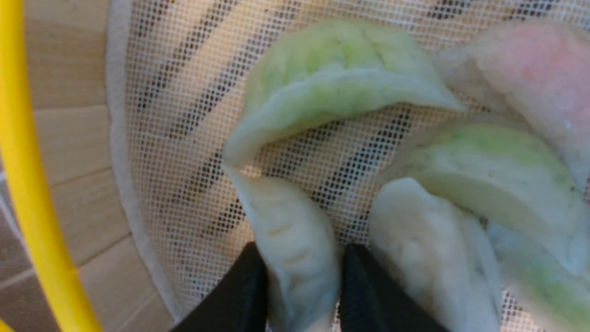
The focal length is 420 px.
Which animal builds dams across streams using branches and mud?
The beaver builds dams from branches and mud.
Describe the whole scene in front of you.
Several dumpling-like pieces in pale green, cream and pink lie on a beige mesh cloth inside a round container. Dark gripper fingers at the bottom are around a cream-coloured piece. A curved yellow strip runs down the left side.
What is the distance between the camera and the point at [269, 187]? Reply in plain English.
The camera's distance to the point at [269, 187] comes out to 104 millimetres.
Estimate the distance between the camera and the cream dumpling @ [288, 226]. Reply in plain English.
The cream dumpling @ [288, 226] sits 98 millimetres from the camera.
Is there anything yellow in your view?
Yes, a curved yellow strip.
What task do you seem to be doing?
Picking up or placing dumplings.
